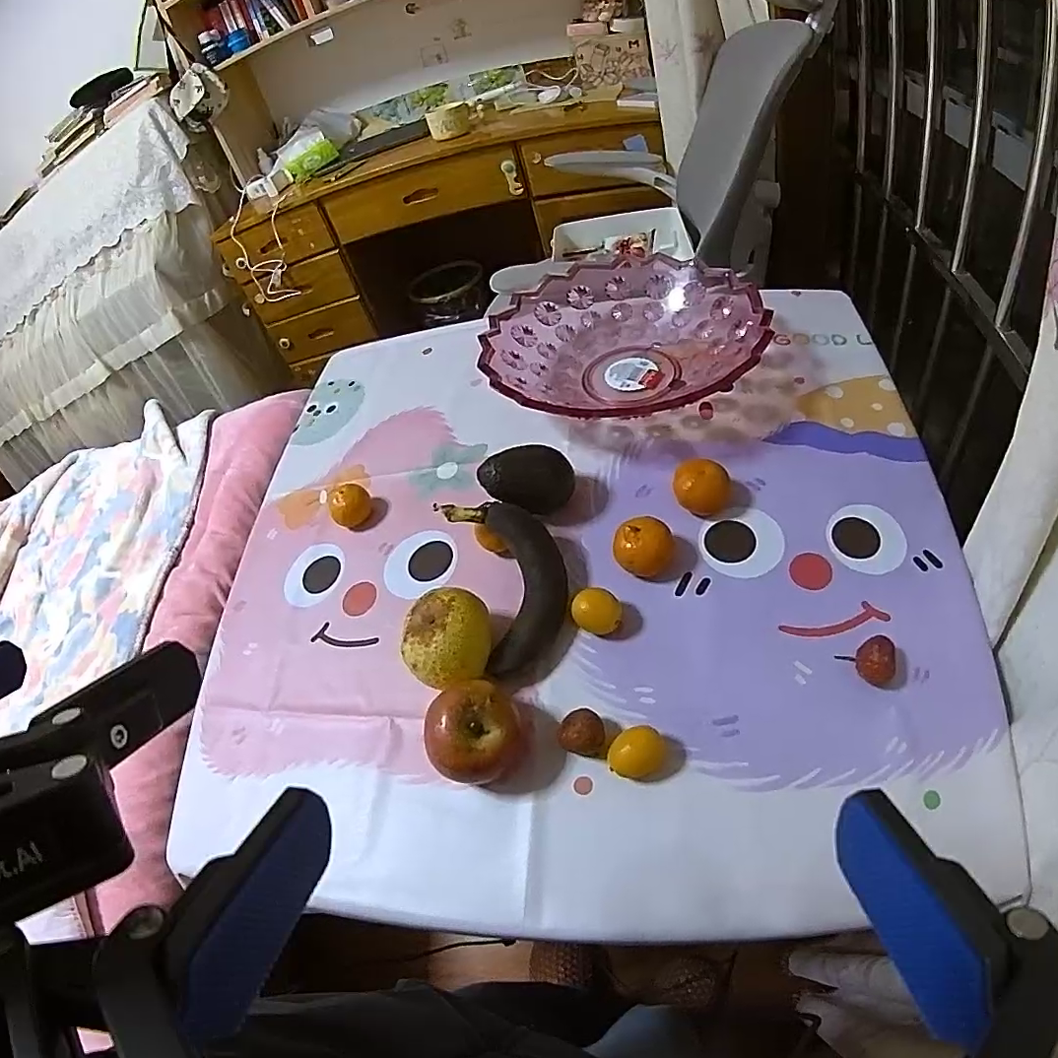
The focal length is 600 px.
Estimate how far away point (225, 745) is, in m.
0.441
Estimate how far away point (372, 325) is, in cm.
141.7
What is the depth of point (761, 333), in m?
0.465
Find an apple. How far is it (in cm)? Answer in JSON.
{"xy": [474, 737], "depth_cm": 35.8}
